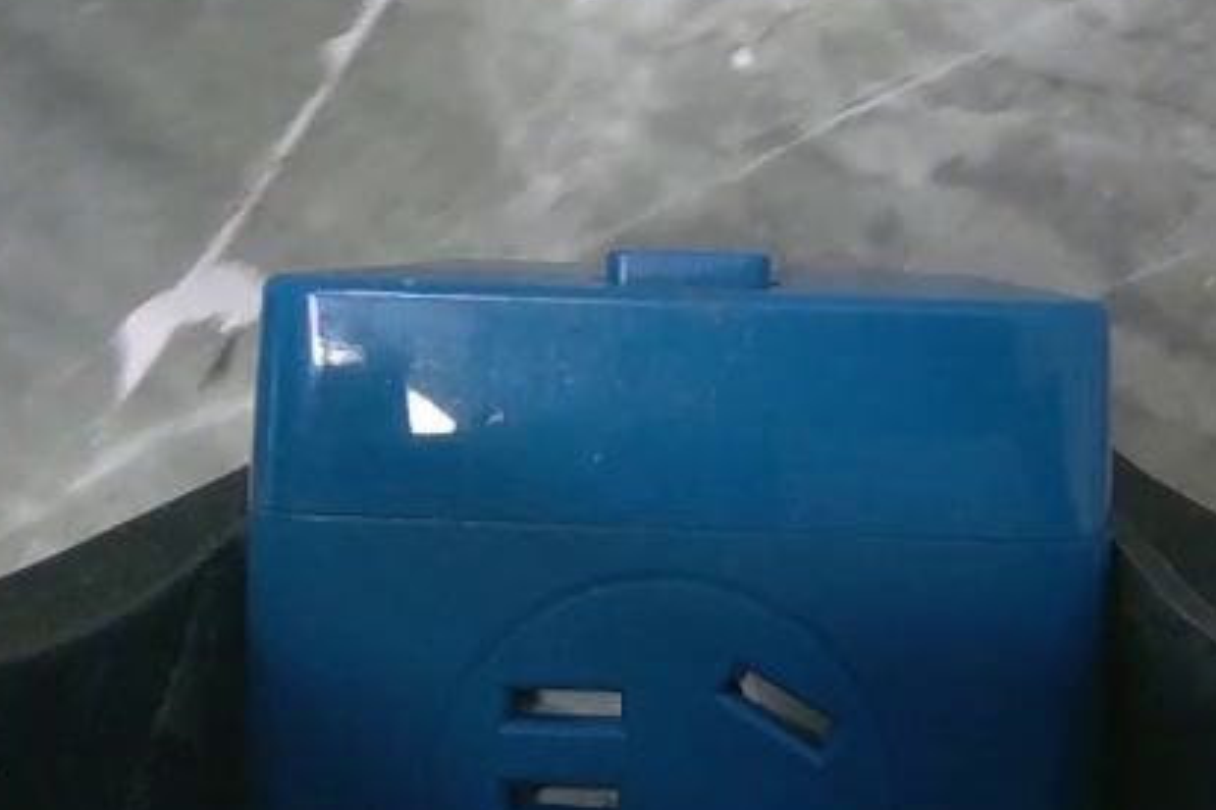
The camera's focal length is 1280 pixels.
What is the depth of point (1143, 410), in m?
0.171
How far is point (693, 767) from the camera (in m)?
0.088
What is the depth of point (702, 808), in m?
0.089
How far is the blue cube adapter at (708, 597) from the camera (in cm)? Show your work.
Actual size ≈ 6.0 cm
Endpoints: (248, 597), (1108, 597)
Size in the image = 1108 - 248 = 860 px
Depth = focal length · actual size / size in the image = 1280 · 6.0 / 860 = 8.9 cm
